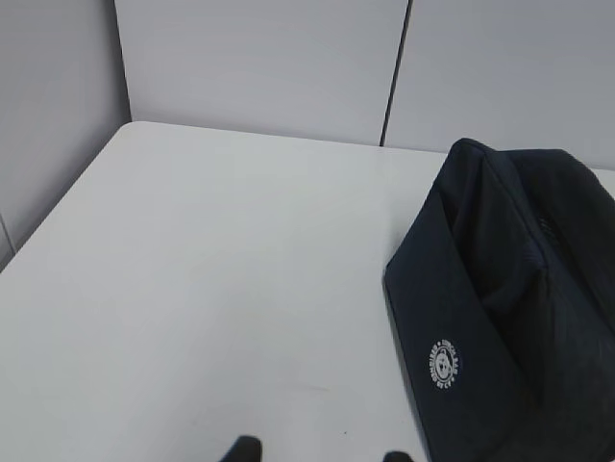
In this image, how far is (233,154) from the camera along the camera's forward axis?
2.067 feet

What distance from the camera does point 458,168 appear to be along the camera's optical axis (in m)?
0.39

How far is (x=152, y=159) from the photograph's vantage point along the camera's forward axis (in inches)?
23.78

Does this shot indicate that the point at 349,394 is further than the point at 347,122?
No

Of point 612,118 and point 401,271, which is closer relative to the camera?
point 401,271

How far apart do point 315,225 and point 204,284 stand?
0.14 meters

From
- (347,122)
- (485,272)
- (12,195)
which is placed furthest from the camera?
(347,122)

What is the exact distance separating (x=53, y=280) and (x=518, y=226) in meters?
0.40

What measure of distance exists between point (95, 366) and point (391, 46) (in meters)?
0.49

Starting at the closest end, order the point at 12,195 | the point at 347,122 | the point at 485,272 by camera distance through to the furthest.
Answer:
1. the point at 485,272
2. the point at 12,195
3. the point at 347,122

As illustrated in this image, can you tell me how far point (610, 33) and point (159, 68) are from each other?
573 mm

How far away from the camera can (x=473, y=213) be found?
36.4 cm

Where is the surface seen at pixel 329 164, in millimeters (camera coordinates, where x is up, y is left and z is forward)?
(69, -28, 633)

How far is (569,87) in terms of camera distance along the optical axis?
2.046 feet

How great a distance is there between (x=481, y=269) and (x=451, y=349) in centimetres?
6.5

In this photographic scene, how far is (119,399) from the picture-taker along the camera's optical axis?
1.184 feet

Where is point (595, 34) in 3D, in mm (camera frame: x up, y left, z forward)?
(220, -349, 578)

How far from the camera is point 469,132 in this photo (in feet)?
2.22

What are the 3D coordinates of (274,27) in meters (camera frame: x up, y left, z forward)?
(0.236, 0.042, 0.599)

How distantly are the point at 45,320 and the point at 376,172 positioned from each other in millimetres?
411

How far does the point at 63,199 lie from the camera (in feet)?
1.73

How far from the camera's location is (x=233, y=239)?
0.51 m

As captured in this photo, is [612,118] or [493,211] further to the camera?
[612,118]
